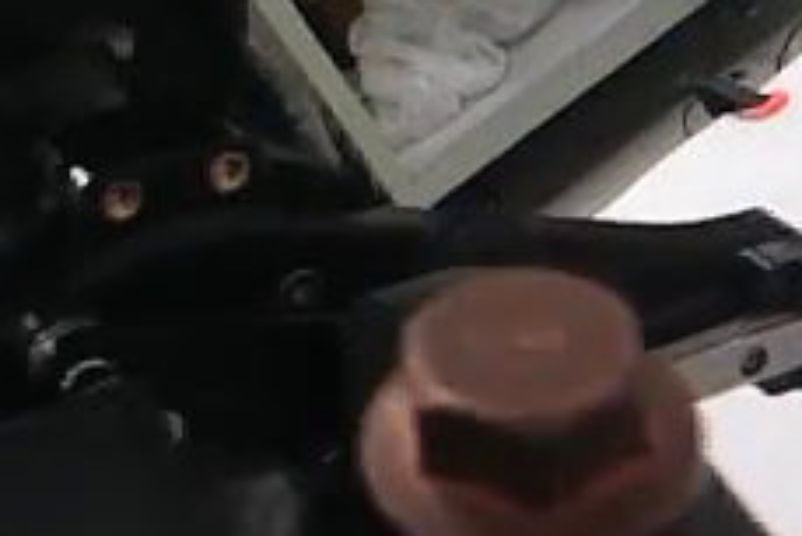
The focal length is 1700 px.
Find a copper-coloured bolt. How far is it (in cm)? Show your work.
Pixel: (527, 439)
Opposite edges: (365, 416), (695, 416)
Size in the image = 695 - 365 = 330 px
Real size ≈ 1.8 cm
Distance = focal length × real size / size in the image = 1700 × 1.8 / 330 = 9.3 cm
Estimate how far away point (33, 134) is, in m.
0.214
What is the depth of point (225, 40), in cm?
22.6
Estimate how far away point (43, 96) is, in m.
0.215
